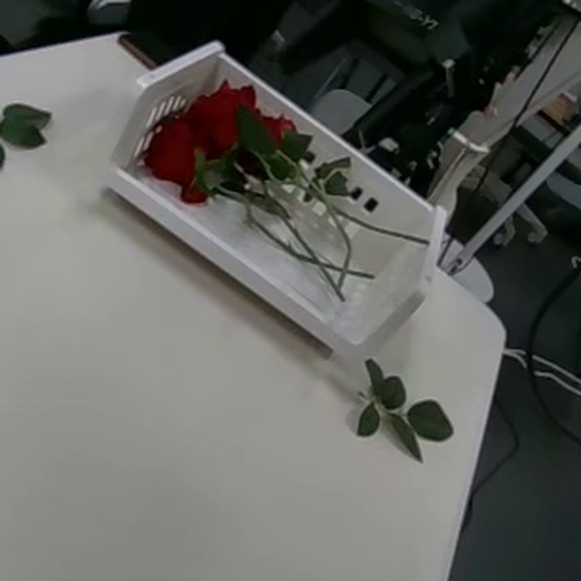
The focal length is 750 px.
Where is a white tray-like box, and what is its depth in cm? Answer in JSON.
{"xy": [401, 276], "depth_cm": 84.2}
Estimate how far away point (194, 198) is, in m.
0.873
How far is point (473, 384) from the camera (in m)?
0.939
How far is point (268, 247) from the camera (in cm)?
89.3
